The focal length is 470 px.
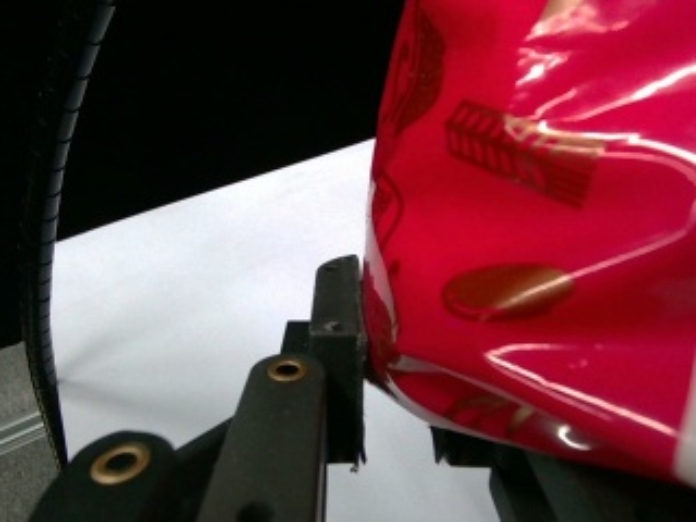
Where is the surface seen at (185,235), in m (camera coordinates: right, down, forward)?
(-0.121, -0.019, 0.350)

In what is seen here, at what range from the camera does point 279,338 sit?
257 mm

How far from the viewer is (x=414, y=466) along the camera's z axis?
19.0cm

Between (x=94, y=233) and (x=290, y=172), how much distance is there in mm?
168

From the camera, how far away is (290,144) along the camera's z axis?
81.1 centimetres

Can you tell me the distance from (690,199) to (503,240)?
18mm

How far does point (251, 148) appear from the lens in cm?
78.6

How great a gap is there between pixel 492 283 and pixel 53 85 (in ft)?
0.503

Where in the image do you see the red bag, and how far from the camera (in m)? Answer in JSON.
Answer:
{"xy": [577, 218], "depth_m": 0.050}

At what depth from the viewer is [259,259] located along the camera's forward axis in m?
0.318

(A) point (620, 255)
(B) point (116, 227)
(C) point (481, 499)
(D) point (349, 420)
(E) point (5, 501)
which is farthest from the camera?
(E) point (5, 501)

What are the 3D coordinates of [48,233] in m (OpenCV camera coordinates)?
(-0.112, -0.010, 0.175)

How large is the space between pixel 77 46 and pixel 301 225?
21.9 centimetres

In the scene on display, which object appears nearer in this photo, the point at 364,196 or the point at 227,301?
the point at 227,301

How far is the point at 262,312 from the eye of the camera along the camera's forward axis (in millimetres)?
274

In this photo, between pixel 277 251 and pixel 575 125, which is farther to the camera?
pixel 277 251

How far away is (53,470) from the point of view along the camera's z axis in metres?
0.949

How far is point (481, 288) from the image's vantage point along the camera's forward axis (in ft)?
0.178
